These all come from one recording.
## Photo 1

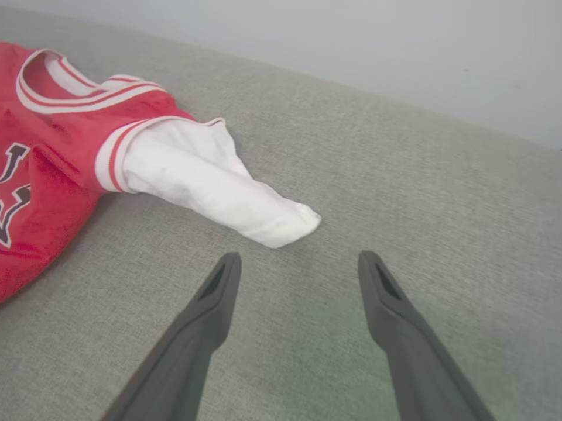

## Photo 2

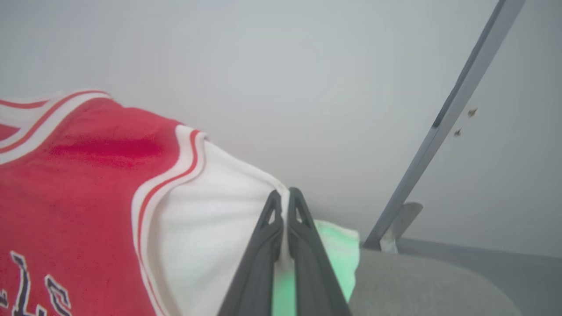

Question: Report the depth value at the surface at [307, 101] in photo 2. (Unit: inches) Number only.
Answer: 11.1

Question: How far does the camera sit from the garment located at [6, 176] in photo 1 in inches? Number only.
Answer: 7.5

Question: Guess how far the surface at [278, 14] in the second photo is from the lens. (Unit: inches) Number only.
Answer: 8.6

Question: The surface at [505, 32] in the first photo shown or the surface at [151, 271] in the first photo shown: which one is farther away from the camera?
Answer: surface at [505, 32] in the first photo shown

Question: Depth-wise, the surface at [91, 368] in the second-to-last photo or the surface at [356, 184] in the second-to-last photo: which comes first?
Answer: surface at [91, 368] in the second-to-last photo

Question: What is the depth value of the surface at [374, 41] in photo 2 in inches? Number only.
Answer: 8.9

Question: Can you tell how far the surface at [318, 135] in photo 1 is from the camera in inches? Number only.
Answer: 9.5

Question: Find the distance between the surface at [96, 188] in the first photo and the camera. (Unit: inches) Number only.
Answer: 7.6

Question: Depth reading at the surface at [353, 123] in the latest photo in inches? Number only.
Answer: 11.8

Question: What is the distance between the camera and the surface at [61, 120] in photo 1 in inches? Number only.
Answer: 8.1

